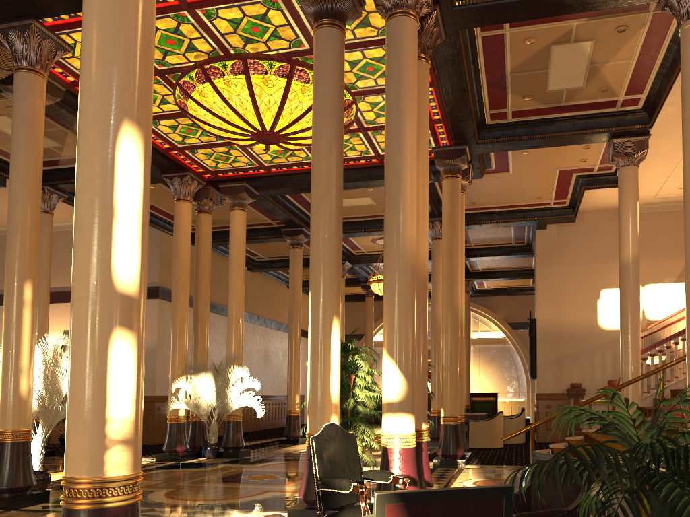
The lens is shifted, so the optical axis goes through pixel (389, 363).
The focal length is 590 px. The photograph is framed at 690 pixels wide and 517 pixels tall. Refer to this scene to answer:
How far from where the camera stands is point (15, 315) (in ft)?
23.2

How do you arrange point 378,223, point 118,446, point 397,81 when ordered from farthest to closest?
point 378,223, point 397,81, point 118,446

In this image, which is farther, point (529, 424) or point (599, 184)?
point (529, 424)

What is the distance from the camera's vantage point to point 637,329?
10.4m

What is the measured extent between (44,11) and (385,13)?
413 centimetres

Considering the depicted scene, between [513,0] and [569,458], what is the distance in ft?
21.3

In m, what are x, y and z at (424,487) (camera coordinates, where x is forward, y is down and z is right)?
(6.69, 1.42, 0.41)

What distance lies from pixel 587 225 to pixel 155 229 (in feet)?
39.1

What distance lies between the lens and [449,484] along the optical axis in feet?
28.1

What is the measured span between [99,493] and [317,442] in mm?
1886

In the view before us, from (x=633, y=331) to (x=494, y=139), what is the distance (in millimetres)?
4287

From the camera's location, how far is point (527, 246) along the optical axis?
1911 centimetres

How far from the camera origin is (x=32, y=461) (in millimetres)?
7200

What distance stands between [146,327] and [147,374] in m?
1.30

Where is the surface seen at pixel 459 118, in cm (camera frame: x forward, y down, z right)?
(973, -406, 109)

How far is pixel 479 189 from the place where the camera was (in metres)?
14.0

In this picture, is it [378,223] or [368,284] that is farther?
[368,284]

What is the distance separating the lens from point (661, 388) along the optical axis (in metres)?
8.22

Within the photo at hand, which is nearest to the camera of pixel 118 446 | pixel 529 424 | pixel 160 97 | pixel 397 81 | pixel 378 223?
pixel 118 446

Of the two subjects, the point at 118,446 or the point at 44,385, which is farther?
the point at 44,385

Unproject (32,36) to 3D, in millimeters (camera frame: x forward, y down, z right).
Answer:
(7160, -3989, -4437)

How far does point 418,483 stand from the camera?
6.03 meters

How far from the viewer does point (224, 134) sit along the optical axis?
9918 millimetres
